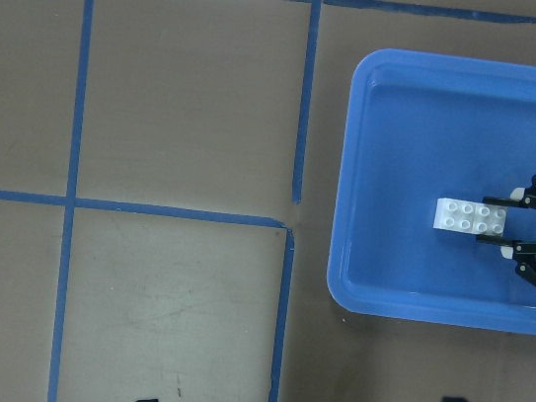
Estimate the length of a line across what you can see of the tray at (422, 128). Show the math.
True size ~ 26.2 cm
Opposite edges: (451, 323), (482, 61)
Size in the image = sqrt((482 - 451)**2 + (323 - 61)**2) = 264 px
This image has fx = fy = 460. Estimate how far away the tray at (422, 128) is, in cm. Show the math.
Distance = focal length * true size / size in the image = 460 * 26.2 / 264 = 45.7 cm
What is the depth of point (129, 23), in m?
0.488
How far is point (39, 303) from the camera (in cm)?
49.9
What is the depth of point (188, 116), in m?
0.490
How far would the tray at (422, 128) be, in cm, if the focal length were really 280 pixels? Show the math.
Distance = focal length * true size / size in the image = 280 * 26.2 / 264 = 27.8 cm
